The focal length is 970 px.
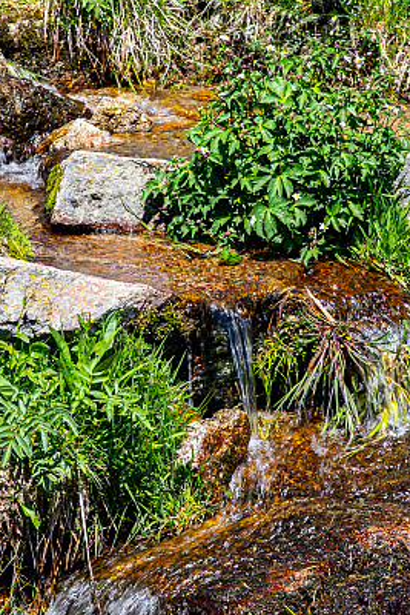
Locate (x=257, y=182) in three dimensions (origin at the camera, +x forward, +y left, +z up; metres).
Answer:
(5.44, -0.29, 0.71)

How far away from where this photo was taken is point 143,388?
4.61m

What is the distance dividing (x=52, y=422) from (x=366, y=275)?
212 centimetres

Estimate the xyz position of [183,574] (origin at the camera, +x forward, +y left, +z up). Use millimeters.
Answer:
(4176, 93, -1140)

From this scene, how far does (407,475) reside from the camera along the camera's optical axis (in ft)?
15.2

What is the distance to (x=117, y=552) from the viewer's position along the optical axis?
440 centimetres

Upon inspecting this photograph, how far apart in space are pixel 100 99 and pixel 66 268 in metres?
2.50

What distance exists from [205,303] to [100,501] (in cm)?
120

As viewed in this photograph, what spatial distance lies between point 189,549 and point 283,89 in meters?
2.73

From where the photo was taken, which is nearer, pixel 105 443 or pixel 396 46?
pixel 105 443

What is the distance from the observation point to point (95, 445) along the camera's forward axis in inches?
169

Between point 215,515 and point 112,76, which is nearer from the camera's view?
point 215,515

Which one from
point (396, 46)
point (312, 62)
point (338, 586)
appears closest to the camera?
point (338, 586)

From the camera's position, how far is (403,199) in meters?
5.69

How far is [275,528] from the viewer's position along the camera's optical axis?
4.40 m

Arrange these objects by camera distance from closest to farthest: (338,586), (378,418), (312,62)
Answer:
1. (338,586)
2. (378,418)
3. (312,62)

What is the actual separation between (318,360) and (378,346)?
357 mm

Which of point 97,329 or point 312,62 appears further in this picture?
point 312,62

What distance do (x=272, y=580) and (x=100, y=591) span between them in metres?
0.78

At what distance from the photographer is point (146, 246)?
5.74 m

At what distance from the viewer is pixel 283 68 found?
6110 millimetres

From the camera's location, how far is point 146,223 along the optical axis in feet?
19.6

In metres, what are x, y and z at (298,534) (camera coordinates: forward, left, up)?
(4.30, -0.41, -1.00)
